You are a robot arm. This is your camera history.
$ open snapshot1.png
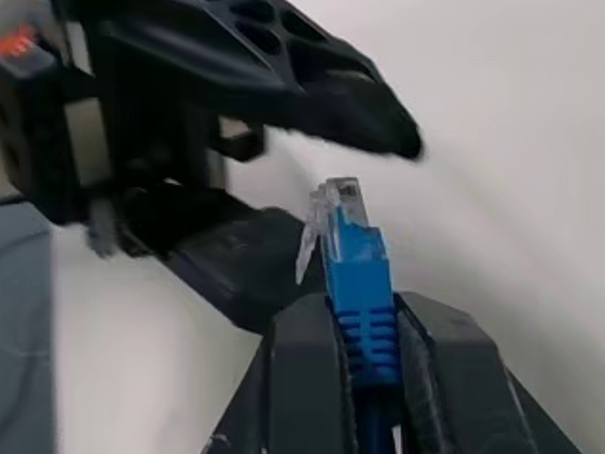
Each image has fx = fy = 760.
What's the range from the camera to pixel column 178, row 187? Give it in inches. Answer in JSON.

{"answer_in": 7.3}

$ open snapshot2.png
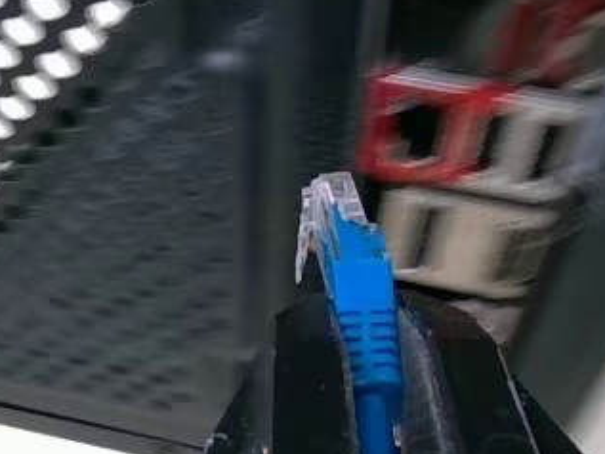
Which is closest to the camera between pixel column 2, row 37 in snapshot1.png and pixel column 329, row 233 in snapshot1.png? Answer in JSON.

{"answer": "pixel column 329, row 233 in snapshot1.png"}

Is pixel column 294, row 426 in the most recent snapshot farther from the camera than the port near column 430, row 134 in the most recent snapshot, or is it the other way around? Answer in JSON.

{"answer": "port near column 430, row 134 in the most recent snapshot"}

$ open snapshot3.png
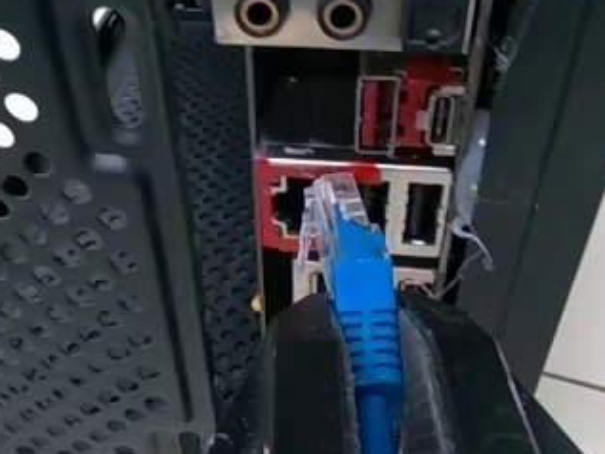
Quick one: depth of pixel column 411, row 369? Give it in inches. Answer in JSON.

{"answer_in": 3.2}

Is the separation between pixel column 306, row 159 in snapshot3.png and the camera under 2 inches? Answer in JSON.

{"answer": false}

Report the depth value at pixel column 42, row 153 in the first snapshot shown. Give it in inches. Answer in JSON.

{"answer_in": 6.5}

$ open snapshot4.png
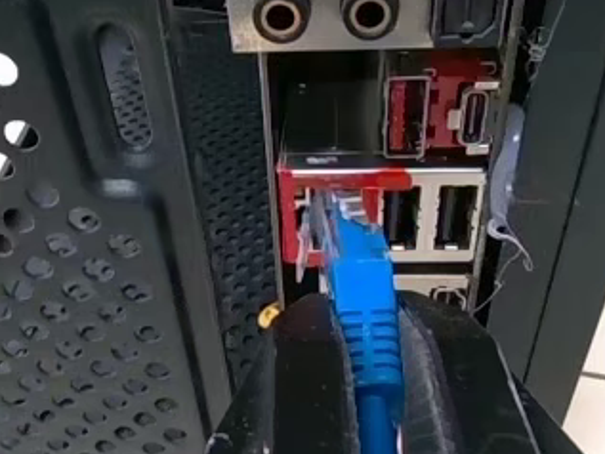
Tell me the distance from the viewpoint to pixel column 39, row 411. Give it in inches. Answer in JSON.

{"answer_in": 6.1}

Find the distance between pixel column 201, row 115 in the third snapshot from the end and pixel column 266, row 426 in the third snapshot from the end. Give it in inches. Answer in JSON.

{"answer_in": 2.8}

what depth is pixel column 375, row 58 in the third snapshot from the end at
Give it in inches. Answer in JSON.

{"answer_in": 4.5}

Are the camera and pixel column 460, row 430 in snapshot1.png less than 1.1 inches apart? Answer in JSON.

{"answer": false}

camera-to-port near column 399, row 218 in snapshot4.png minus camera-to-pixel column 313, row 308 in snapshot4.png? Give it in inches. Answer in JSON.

{"answer_in": 1.6}

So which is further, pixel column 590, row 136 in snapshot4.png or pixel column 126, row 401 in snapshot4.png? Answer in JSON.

{"answer": "pixel column 126, row 401 in snapshot4.png"}

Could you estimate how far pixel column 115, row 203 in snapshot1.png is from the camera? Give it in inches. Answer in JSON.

{"answer_in": 7.2}

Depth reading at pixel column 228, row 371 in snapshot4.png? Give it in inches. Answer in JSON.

{"answer_in": 5.7}

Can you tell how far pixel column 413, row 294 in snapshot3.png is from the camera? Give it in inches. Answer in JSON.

{"answer_in": 3.6}

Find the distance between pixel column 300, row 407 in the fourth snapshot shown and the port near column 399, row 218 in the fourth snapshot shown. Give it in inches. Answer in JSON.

{"answer_in": 2.5}

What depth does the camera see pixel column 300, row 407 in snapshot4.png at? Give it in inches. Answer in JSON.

{"answer_in": 2.6}

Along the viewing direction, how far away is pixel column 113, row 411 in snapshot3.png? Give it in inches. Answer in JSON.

{"answer_in": 6.6}

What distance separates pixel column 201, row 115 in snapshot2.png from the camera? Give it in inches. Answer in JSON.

{"answer_in": 5.0}

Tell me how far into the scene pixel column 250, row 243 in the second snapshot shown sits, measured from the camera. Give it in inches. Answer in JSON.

{"answer_in": 5.7}

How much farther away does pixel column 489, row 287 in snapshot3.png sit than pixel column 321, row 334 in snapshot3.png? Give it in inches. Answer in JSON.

{"answer_in": 2.4}

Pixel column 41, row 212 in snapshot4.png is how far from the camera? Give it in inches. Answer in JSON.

{"answer_in": 4.6}

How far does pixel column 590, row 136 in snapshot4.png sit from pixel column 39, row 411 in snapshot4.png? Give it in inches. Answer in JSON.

{"answer_in": 4.6}

